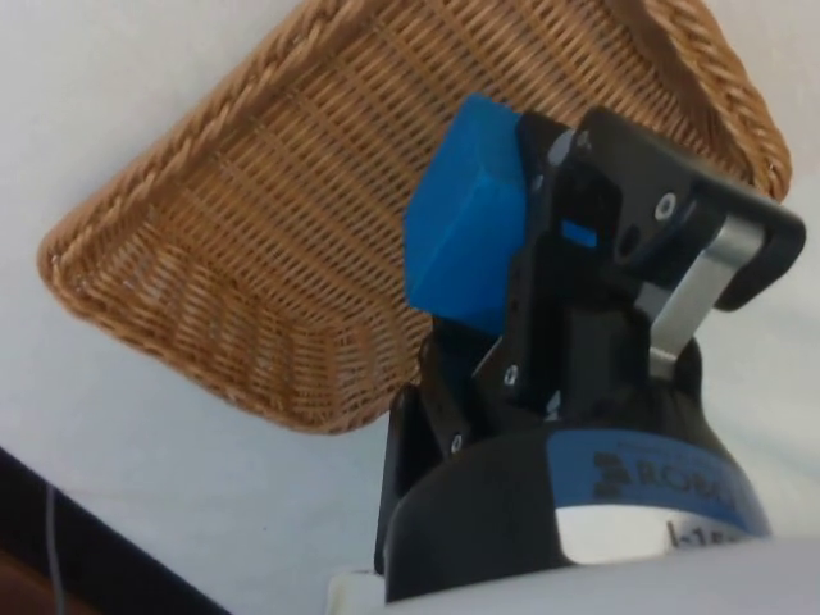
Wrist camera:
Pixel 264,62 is 0.066 m above the table.
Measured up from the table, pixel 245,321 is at 0.028 m.
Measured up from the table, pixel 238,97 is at 0.065 m.
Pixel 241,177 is 0.017 m above the table.
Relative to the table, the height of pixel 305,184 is 0.016 m.
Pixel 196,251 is 0.017 m above the table.
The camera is 0.326 m above the table.
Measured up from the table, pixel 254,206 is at 0.017 m.
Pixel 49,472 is 0.000 m above the table.
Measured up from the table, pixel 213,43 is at 0.000 m.
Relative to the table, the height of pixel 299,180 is 0.017 m.
